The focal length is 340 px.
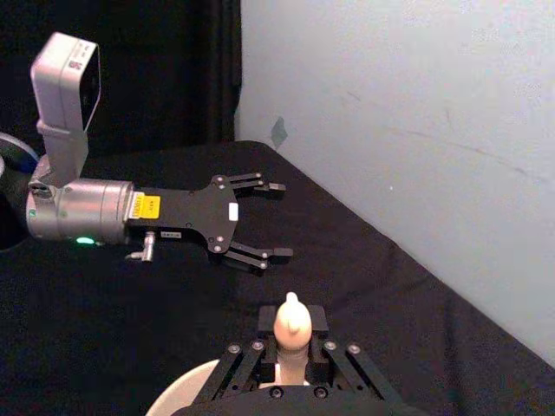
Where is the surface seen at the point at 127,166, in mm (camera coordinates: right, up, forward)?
(-289, 81, 661)

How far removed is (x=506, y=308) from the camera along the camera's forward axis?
0.40 meters

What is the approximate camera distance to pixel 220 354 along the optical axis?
1.105ft

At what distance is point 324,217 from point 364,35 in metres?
0.28

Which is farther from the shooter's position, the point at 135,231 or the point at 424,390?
the point at 424,390

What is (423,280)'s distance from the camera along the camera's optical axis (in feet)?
1.48

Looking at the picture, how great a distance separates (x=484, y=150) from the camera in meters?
0.38

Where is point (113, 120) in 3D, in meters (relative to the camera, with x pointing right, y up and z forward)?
(-0.377, 0.203, 0.787)

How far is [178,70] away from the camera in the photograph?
0.81 m

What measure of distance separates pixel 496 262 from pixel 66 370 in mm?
463

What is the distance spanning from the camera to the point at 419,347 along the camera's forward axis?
36.3cm

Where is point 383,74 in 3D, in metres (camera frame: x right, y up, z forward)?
(0.152, 0.190, 0.479)

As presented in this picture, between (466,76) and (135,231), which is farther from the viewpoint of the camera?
(466,76)

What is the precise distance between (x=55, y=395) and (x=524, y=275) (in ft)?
1.56

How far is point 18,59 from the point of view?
661mm

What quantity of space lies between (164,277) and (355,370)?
337 millimetres

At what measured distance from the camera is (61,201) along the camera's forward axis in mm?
270

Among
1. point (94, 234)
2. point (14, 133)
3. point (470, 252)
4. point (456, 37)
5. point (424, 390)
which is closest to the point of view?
point (94, 234)

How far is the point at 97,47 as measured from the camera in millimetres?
198

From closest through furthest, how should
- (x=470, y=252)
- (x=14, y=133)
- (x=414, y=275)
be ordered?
(x=470, y=252) < (x=414, y=275) < (x=14, y=133)

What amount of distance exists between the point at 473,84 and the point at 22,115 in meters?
0.82

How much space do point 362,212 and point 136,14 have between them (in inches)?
24.54
